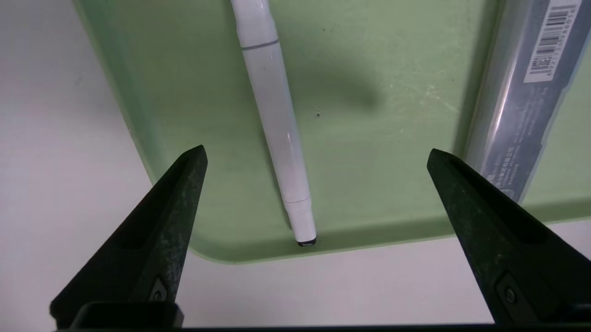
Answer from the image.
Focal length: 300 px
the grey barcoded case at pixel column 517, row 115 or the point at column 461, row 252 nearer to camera The grey barcoded case at pixel column 517, row 115
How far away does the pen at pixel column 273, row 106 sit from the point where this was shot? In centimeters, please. Approximately 13.3cm
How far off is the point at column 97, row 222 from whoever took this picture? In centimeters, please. Approximately 18.2cm
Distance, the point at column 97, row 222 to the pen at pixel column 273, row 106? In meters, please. Approximately 0.137m
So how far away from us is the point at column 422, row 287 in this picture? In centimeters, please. Approximately 23.2cm
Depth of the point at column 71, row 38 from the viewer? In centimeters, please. Approximately 13.0cm
